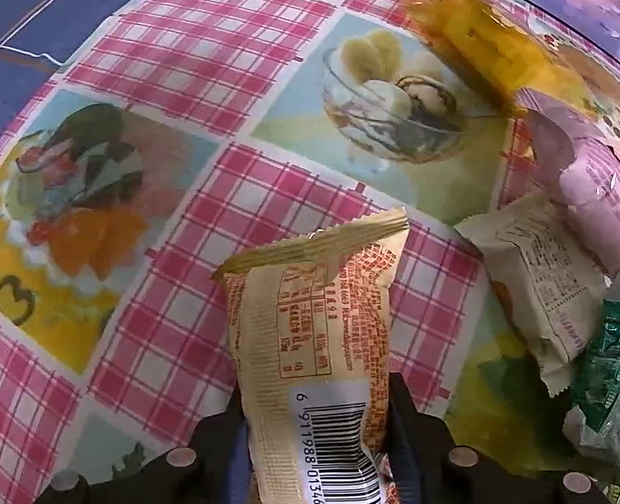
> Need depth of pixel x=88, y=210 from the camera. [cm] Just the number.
15.5
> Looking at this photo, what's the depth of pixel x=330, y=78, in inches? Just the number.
7.5
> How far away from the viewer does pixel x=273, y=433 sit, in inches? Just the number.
3.6
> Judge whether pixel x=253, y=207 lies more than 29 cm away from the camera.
Nope
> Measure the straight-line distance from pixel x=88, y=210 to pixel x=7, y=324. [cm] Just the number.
6.4
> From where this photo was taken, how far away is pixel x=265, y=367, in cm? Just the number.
9.4
